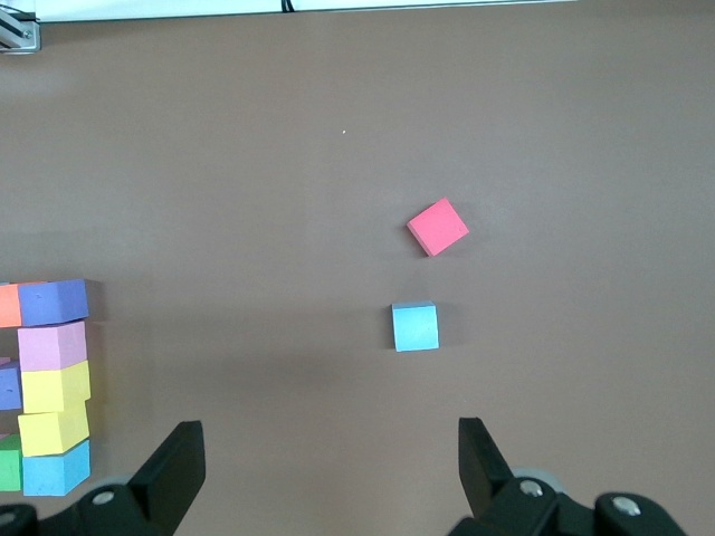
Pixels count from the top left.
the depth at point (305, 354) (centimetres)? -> 66.7 centimetres
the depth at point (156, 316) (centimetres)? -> 67.6 centimetres
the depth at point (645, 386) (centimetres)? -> 64.3 centimetres
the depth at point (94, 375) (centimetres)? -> 68.5 centimetres
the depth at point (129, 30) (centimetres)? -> 65.7 centimetres
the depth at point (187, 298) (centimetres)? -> 67.2 centimetres
